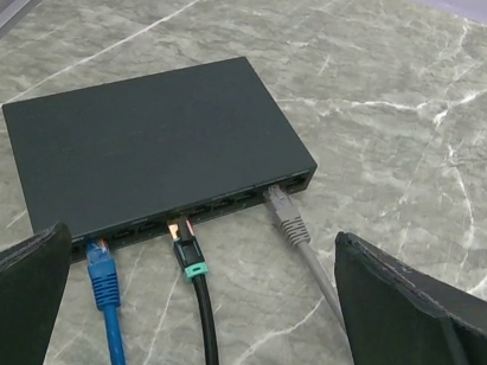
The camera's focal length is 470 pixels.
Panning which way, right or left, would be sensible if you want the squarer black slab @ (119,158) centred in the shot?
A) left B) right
A)
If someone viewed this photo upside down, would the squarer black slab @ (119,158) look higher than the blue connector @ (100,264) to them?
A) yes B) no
B)
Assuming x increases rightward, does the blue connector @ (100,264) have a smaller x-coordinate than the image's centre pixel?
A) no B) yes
B)
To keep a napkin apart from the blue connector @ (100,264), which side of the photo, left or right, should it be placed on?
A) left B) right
B)
